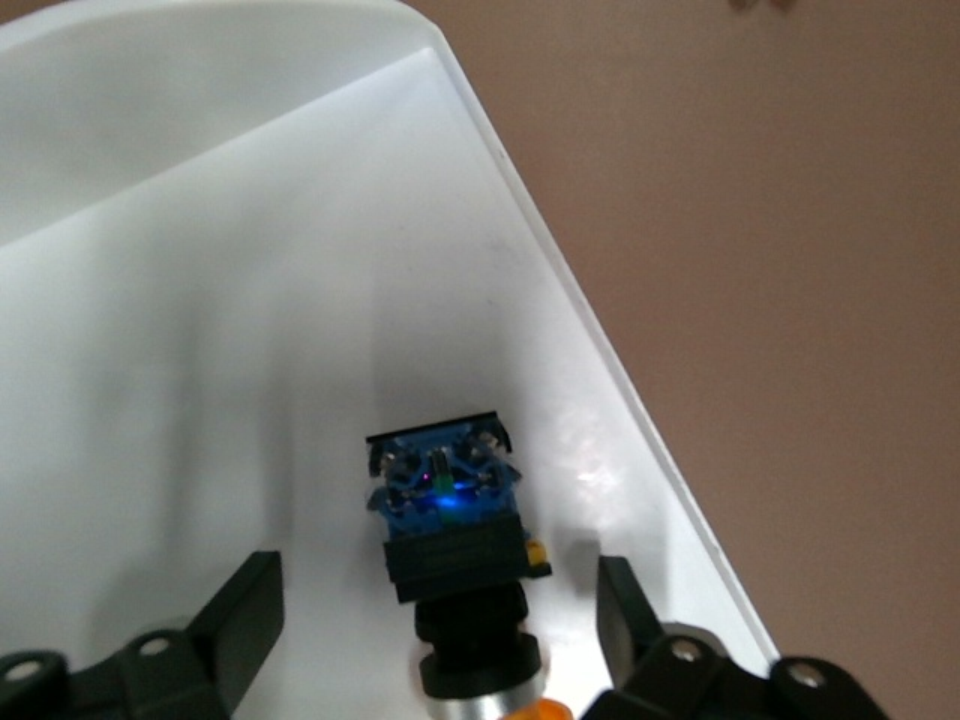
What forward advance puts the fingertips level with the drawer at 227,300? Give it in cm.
2.0 centimeters
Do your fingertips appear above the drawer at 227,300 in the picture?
no
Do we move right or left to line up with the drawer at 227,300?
left
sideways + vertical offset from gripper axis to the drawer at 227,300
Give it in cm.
left 6.6 centimeters, up 7.7 centimeters
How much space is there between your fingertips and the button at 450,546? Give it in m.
0.029 meters
